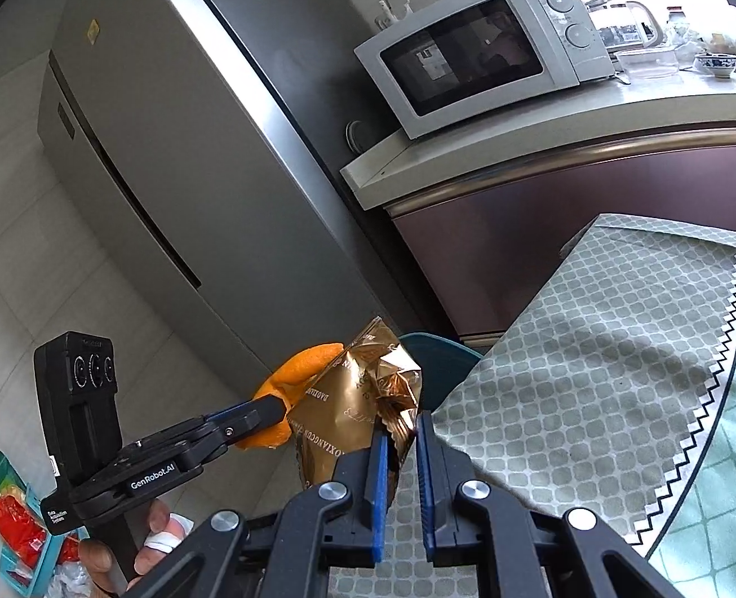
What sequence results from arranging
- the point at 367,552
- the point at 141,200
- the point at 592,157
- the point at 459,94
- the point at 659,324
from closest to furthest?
the point at 367,552 < the point at 659,324 < the point at 592,157 < the point at 459,94 < the point at 141,200

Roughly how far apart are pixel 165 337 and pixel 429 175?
1173 millimetres

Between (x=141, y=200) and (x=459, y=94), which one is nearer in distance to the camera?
(x=459, y=94)

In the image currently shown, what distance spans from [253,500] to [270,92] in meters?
1.515

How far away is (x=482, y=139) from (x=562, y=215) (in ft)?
0.535

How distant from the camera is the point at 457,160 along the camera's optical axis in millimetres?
473

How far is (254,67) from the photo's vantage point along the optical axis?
478 millimetres

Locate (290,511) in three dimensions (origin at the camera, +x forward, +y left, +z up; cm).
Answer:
(6.8, 1.9, -4.9)

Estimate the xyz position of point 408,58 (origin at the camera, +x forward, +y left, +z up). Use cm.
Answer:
(56.9, -6.6, 48.5)

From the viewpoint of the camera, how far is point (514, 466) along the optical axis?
0.160 m

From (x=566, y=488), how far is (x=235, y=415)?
7.50 inches

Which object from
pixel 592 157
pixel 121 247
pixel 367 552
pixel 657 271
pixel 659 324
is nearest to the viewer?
pixel 367 552

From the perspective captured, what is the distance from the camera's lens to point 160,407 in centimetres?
111.8

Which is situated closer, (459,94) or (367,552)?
(367,552)

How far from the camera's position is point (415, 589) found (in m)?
0.133

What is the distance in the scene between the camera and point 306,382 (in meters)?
0.215

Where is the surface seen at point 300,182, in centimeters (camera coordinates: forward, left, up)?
(52.4, 10.9, 18.7)

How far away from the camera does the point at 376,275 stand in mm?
628

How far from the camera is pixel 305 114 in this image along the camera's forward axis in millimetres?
553

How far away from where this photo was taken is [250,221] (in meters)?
0.611

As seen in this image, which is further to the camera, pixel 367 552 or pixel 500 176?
pixel 500 176

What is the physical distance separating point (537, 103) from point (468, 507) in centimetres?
64.6

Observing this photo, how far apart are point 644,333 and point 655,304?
0.109 ft
